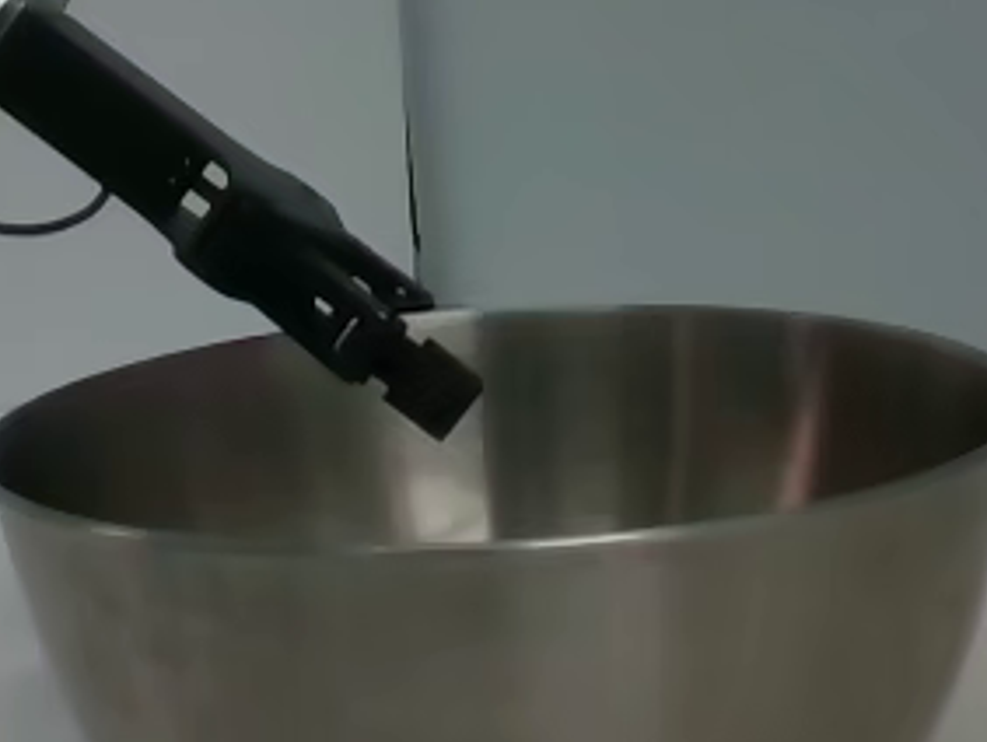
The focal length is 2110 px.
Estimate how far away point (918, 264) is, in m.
0.760
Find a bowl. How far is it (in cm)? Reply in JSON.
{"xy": [593, 659], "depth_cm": 35.3}
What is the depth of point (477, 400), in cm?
55.8
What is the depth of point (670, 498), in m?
0.532
